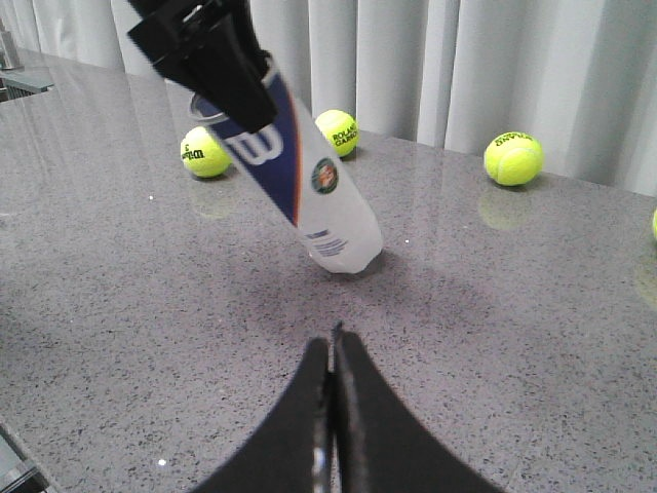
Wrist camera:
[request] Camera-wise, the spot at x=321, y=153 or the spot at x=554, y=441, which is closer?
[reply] the spot at x=554, y=441
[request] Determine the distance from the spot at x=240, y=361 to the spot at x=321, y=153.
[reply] 174 mm
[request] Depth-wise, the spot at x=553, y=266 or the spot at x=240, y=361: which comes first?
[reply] the spot at x=240, y=361
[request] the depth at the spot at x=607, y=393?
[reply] 360 mm
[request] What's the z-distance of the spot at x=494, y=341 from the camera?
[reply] 408 mm
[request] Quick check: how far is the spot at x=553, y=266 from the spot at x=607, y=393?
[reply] 158 mm
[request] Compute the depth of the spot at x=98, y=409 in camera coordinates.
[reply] 361 mm
